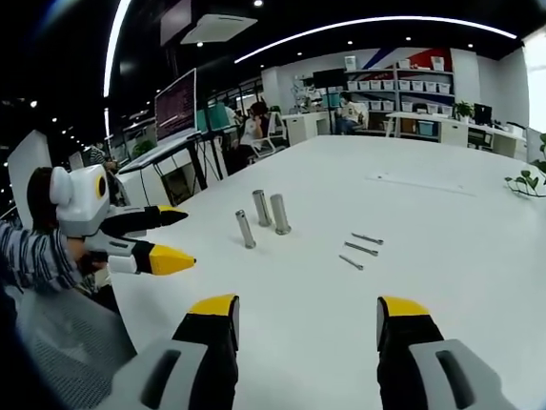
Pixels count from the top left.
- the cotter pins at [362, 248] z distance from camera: 25 cm.
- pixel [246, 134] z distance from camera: 257 cm.
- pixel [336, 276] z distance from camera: 23 cm.
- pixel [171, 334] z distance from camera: 19 cm.
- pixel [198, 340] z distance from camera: 7 cm.
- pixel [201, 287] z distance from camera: 25 cm.
